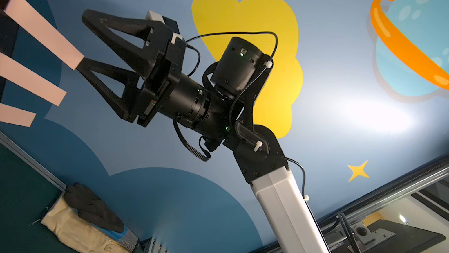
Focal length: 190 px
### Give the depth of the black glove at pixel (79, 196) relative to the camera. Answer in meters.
The depth is 0.509 meters.

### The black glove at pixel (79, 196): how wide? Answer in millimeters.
Roughly 72 millimeters.

